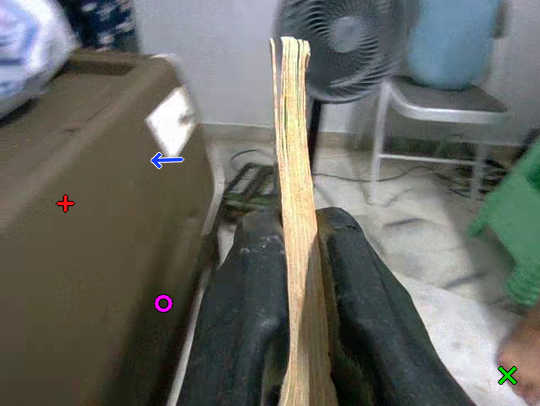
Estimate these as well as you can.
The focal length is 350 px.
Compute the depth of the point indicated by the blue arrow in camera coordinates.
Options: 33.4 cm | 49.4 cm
33.4 cm
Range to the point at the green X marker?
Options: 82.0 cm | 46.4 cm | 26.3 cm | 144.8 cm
82.0 cm
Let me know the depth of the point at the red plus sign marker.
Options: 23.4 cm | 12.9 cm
23.4 cm
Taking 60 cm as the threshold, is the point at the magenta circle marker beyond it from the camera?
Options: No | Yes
No
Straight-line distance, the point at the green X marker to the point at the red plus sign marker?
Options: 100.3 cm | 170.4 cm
100.3 cm
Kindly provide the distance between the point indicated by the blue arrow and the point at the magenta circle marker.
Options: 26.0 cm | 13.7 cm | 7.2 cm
13.7 cm
